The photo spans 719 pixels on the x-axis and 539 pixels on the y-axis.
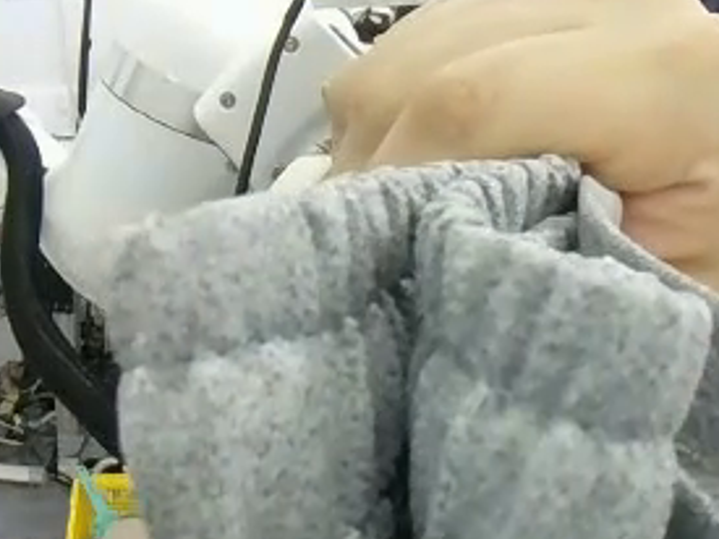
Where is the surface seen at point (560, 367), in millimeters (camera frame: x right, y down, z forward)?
(15, 7, 71)

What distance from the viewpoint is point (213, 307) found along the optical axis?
0.245 ft

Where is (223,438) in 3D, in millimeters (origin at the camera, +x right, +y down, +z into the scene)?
(-11, 13, 75)

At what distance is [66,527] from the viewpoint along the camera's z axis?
2.271 meters

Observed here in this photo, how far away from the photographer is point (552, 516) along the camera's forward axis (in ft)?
0.234

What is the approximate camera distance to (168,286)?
75 mm

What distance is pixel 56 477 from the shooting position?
2.479m

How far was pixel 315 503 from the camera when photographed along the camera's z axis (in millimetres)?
77

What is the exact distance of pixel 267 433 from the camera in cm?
7.5

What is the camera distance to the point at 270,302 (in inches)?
2.98

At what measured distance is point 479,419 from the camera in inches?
2.89
